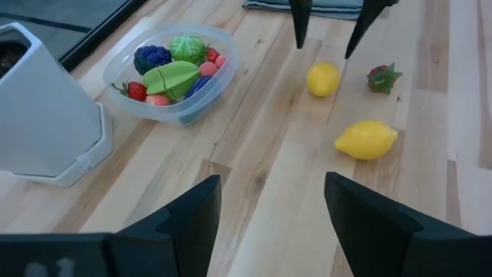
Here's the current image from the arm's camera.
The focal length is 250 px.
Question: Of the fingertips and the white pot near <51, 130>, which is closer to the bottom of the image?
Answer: The fingertips.

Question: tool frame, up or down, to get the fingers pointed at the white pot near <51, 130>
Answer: Down.

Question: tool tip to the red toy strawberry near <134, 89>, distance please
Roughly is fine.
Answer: About 30 centimetres.

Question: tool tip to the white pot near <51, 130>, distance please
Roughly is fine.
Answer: About 26 centimetres.

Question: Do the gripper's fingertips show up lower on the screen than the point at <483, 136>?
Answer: Yes.

